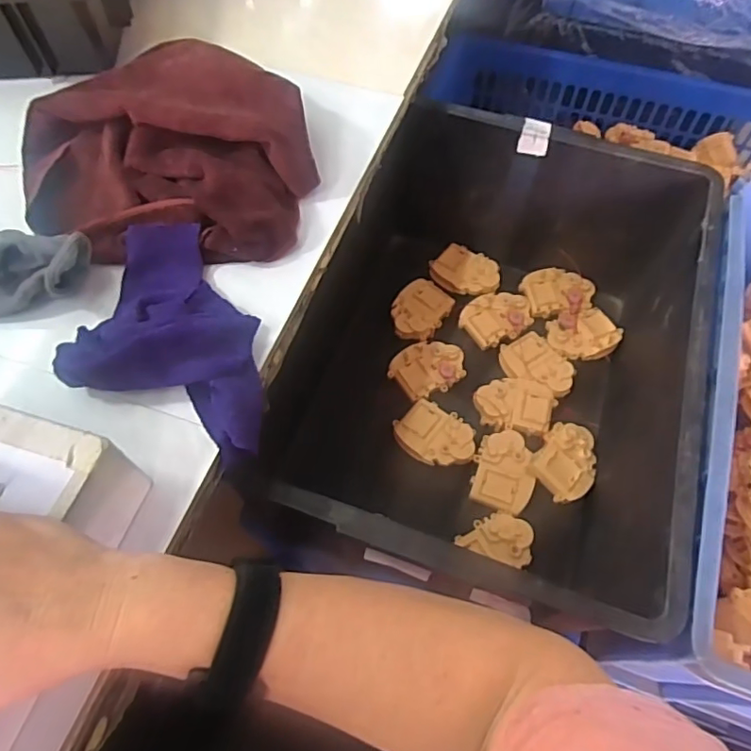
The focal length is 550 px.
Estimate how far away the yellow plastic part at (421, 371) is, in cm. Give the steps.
Edges: (387, 371), (465, 371)
Real size ≈ 10.3 cm
Size in the image = 465 − 387 = 78 px
Depth = focal length × real size ÷ size in the image = 550 × 10.3 ÷ 78 = 72.6 cm
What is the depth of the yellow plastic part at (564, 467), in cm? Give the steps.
Edges: (563, 422), (563, 503)
Real size ≈ 9.6 cm
Size in the image = 503 − 422 = 81 px
Depth = focal length × real size ÷ size in the image = 550 × 9.6 ÷ 81 = 65.2 cm
